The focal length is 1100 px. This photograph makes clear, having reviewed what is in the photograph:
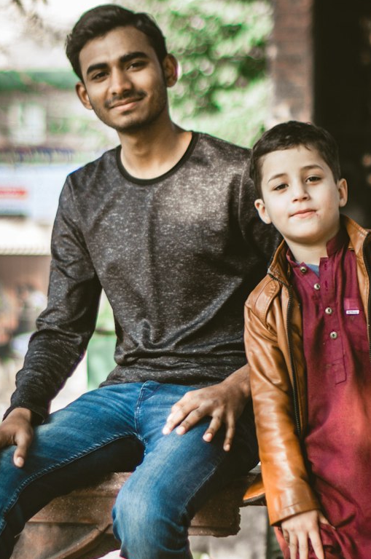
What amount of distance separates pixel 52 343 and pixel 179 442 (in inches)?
26.7

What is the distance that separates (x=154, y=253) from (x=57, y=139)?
20603 mm

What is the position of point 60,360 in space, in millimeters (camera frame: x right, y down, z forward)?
(-375, 245, 3301)

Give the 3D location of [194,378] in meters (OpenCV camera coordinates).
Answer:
(0.03, 0.29, 3.16)

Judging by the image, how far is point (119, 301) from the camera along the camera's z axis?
3341 mm

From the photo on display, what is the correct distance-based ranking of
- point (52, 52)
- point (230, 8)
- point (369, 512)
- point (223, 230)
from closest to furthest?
point (369, 512)
point (223, 230)
point (230, 8)
point (52, 52)

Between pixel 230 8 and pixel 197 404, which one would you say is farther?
pixel 230 8

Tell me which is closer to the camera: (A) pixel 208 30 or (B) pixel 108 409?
(B) pixel 108 409

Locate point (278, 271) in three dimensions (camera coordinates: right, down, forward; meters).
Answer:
(0.24, -0.02, 2.90)

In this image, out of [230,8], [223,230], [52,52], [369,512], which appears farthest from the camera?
[52,52]

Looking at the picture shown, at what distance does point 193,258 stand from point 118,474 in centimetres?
67

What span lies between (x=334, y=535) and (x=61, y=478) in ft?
2.43

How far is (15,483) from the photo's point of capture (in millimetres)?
2838

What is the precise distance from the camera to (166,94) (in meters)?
3.45

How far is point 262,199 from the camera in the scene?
306cm

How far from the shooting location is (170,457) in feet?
9.17

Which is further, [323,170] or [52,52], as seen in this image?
[52,52]

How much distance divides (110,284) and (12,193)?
21034 mm

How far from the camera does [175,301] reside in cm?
324

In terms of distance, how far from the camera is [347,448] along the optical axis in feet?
8.90

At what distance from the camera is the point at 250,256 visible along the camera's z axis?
3.29 meters

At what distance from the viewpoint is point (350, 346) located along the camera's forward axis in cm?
277

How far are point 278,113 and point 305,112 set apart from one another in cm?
22
